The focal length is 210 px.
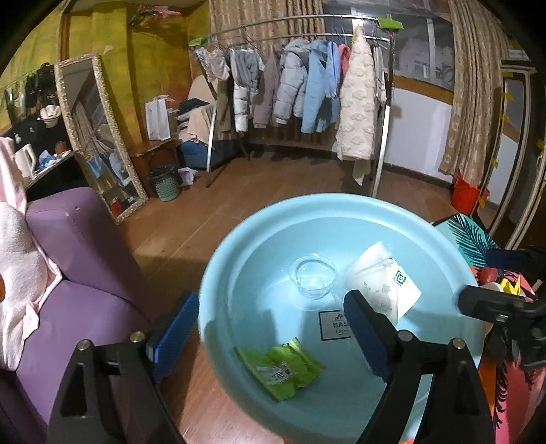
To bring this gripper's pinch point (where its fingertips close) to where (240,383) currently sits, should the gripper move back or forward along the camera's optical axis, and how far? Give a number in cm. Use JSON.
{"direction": "back", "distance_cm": 2.5}

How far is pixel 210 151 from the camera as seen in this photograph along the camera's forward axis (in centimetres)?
160.6

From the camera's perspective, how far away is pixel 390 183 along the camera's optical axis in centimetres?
161.9

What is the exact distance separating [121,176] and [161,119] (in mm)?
594

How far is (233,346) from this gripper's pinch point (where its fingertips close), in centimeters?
5.4

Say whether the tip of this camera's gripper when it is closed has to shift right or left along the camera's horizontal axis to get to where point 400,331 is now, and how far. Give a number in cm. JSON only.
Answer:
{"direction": "right", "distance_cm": 5.5}

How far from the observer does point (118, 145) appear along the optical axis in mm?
1262

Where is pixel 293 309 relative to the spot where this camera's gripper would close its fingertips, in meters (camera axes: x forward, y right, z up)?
(0.114, 0.030, -0.054)

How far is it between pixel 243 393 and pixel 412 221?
0.25 metres

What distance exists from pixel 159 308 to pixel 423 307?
63.8cm

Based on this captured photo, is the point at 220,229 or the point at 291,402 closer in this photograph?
the point at 291,402

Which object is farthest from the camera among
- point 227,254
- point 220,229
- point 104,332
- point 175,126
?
point 175,126

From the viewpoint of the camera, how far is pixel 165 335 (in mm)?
72

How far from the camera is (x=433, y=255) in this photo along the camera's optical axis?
0.630ft

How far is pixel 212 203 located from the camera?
1484 mm

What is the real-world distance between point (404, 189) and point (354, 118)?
113.3 cm

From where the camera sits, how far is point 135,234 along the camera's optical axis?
1267 mm

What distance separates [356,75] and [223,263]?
3.104 ft

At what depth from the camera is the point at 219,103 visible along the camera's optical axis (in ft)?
4.57

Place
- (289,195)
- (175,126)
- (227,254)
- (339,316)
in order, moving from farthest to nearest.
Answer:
1. (175,126)
2. (289,195)
3. (339,316)
4. (227,254)

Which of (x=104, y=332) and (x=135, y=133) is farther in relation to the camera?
(x=135, y=133)

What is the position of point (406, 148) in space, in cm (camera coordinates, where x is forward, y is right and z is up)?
(160.4, 134.1, 87.1)

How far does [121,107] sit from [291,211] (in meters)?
2.05

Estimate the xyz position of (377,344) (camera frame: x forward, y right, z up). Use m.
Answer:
(0.069, 0.044, -0.044)

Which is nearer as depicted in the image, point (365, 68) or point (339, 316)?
point (339, 316)

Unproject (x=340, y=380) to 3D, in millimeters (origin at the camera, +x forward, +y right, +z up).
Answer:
(171, 73, -148)

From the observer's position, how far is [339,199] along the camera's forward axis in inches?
10.05
